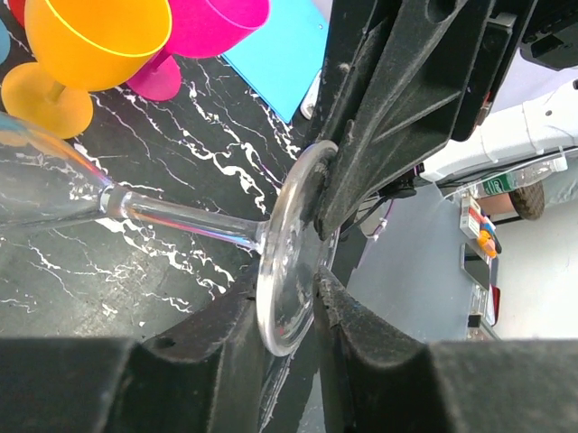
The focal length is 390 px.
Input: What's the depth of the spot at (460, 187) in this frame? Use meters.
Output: 0.881 meters
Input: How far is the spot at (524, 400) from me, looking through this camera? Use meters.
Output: 0.030 meters
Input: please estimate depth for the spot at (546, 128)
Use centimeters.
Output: 42.5 centimeters
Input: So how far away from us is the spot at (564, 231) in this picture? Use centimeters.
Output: 252.0 centimeters
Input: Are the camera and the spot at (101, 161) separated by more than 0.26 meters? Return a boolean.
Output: true
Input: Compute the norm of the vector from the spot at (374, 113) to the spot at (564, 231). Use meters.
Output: 2.992 meters
